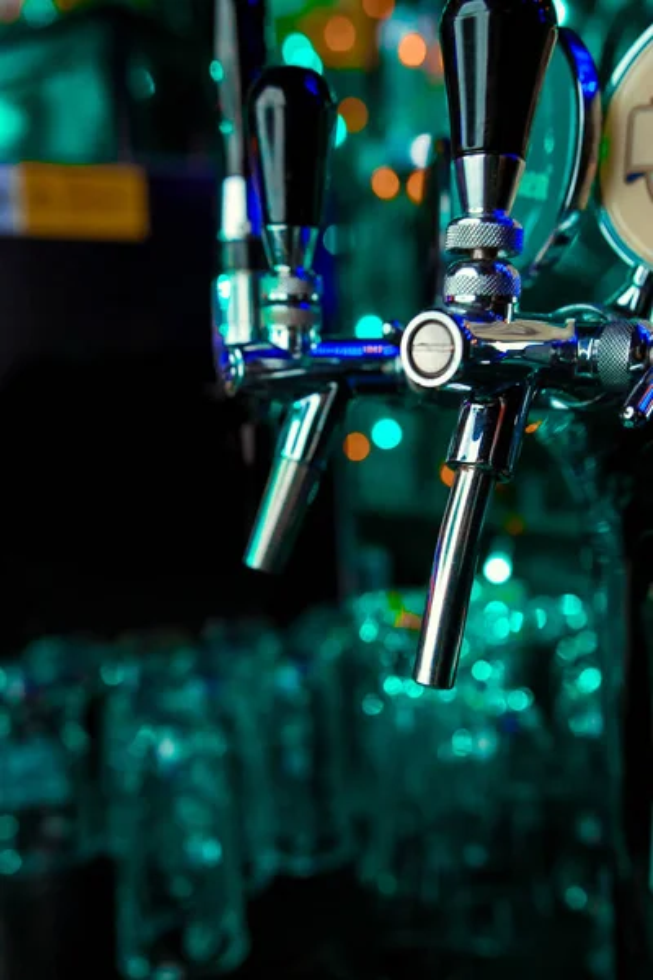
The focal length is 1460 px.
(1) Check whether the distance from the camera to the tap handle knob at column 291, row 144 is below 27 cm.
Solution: No
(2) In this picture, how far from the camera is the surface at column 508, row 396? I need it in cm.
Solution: 48.1
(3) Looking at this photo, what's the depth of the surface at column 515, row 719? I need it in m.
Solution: 0.751
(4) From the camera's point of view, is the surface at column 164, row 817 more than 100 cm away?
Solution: No
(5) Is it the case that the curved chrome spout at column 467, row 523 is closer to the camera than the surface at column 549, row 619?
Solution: Yes
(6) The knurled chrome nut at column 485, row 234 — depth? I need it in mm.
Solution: 468
